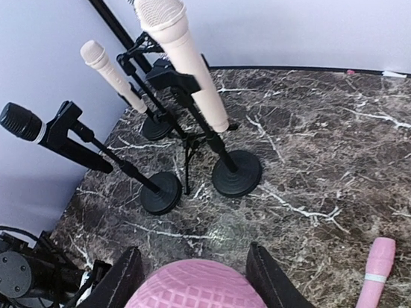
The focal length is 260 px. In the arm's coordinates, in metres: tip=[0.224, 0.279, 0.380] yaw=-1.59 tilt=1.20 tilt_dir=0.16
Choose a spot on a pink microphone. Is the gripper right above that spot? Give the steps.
Pink microphone: at (197, 288)
Spot straight below the gripper: (194, 258)
Offset right in the image: about 0.008 m
Offset up in the image: about -0.014 m
Image right, in the arm's axes = (cos(yaw), sin(yaw)) = (cos(-1.59), sin(-1.59)) = (-0.019, -1.000)
Image up, in the arm's axes = (-sin(yaw), cos(yaw)) = (1.000, -0.019)
Move = offset right * image right + offset up * image up = 0.008 * (-0.019, -1.000) + (-0.014) * (1.000, -0.019) = (-0.014, -0.008) m
Goal = tip + move = (0.224, 0.279) + (-0.014, -0.008) = (0.210, 0.271) m
Distance to move = sqrt((-0.014)^2 + (-0.008)^2) = 0.016 m
Lined up (within 0.02 m)? 0.016 < 0.02, so yes
